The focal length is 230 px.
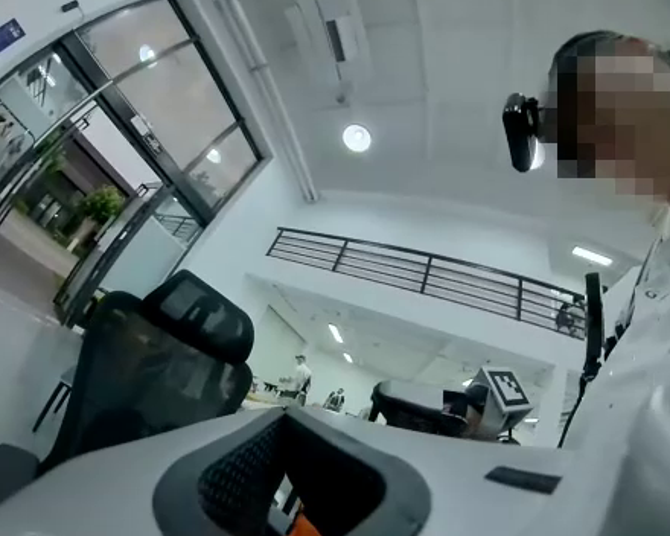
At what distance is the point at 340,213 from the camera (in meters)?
4.899

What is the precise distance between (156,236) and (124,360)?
3236 millimetres

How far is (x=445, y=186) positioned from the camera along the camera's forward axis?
4809 mm

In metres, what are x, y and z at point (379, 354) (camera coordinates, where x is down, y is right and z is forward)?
(2.344, 1.286, 6.125)

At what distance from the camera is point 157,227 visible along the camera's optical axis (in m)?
2.729

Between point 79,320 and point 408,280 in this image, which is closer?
point 79,320

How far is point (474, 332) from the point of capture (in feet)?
9.853

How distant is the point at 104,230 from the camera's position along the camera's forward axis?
7.775 feet

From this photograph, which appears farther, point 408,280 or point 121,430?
point 408,280

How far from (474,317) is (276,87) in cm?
476.6

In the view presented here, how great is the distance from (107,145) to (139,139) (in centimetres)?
60.0

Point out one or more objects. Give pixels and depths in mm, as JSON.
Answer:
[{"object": "chair", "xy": [160, 370], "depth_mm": 450}]

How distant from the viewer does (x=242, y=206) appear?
3.865 m

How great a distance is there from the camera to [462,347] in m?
3.348

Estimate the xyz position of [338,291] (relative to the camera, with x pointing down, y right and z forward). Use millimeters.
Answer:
(379, 66, 3704)

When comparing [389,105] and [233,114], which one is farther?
[389,105]

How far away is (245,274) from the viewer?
13.898 ft

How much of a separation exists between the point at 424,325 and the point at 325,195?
3.629 m
